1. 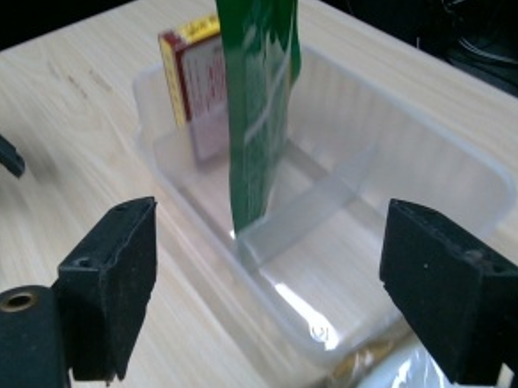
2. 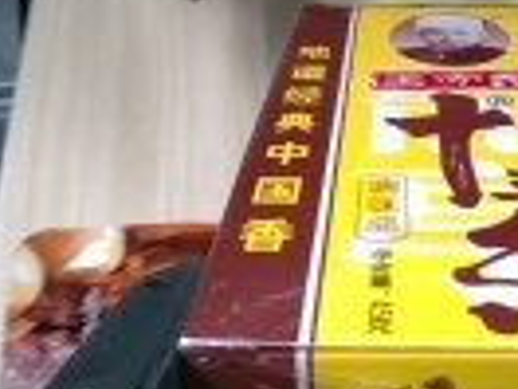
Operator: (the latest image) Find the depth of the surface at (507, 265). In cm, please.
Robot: 9cm
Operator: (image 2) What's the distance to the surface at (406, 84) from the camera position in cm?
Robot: 16cm
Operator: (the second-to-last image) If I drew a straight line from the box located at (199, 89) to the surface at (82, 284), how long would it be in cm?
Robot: 24cm
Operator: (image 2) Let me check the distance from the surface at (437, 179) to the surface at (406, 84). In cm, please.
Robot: 6cm
